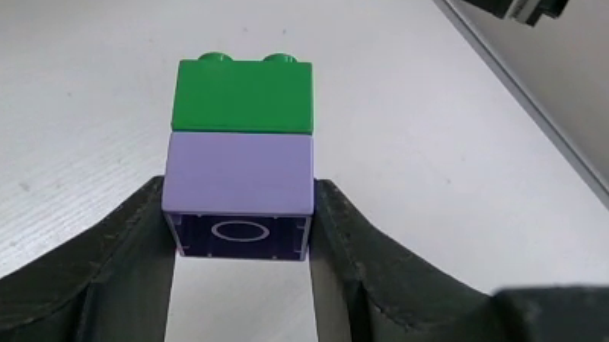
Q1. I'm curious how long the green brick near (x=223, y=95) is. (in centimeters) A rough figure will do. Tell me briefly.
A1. I'd guess 3 cm.

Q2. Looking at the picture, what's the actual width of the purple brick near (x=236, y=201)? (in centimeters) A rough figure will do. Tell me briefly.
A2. 3 cm or so.

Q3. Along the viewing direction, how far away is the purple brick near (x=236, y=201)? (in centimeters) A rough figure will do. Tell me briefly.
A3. It's about 12 cm away.

